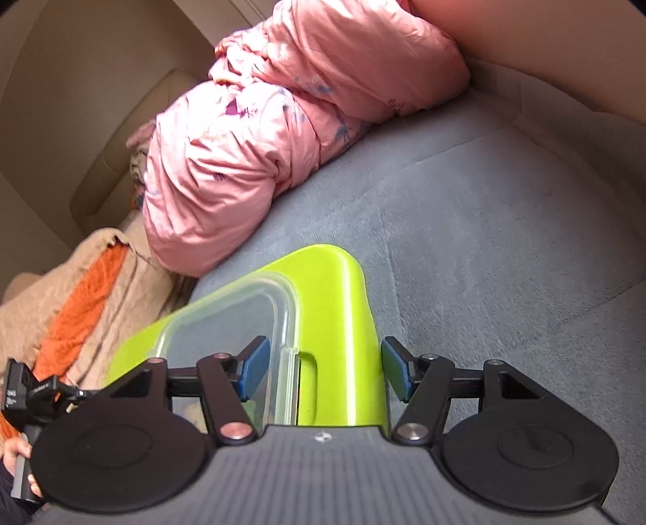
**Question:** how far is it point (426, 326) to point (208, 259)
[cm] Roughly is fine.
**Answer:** 52 centimeters

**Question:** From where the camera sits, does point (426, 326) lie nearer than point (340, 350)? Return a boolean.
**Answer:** False

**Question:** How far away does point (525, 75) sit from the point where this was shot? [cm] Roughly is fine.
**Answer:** 32 centimeters

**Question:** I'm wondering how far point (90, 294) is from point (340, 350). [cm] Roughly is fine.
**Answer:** 89 centimeters

